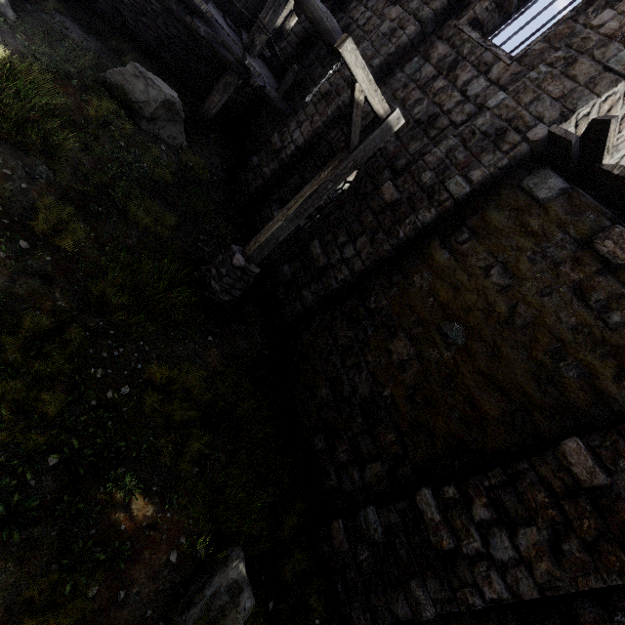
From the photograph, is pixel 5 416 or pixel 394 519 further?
pixel 394 519

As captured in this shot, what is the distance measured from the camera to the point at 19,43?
546 centimetres

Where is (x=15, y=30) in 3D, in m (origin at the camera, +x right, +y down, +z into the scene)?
(-5.31, -5.03, 5.58)

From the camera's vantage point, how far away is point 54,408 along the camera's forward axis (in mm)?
3551

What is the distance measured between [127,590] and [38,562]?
968 mm

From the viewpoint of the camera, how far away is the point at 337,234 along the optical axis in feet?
23.0

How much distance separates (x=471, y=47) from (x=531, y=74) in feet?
6.76

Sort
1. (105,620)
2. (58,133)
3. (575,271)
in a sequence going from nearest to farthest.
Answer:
(105,620) < (575,271) < (58,133)

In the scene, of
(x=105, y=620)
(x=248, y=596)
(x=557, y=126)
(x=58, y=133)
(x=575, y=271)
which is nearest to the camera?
(x=105, y=620)

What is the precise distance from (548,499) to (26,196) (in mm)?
8089

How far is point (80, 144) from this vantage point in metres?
5.64

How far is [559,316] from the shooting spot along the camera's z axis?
14.7 ft

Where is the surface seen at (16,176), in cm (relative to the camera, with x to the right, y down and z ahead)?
(-425, -195, 448)

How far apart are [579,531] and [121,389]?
587cm

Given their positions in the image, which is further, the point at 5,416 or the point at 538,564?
the point at 538,564

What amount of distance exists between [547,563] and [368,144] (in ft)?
19.9

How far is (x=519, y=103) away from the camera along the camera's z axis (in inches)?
212

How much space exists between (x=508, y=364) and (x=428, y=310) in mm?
1519

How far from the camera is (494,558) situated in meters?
3.89

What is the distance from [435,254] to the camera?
230 inches

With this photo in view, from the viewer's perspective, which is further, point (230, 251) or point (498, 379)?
point (230, 251)

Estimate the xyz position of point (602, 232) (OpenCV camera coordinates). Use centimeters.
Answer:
(405, -111, 437)

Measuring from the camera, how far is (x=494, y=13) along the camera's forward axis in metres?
6.86
